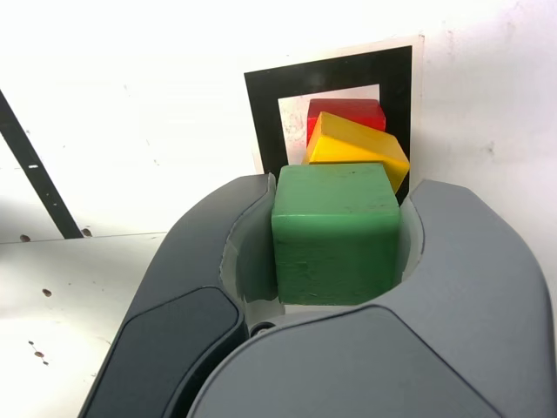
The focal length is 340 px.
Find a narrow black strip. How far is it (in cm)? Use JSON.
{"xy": [12, 131], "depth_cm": 24.7}
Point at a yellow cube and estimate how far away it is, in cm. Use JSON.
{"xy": [339, 139], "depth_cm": 13.6}
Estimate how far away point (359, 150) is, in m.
0.14
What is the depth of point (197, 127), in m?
0.23
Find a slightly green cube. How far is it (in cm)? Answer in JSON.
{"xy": [335, 218], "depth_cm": 10.2}
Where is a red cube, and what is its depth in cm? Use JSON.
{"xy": [360, 111], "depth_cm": 18.4}
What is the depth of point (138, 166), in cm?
24.9
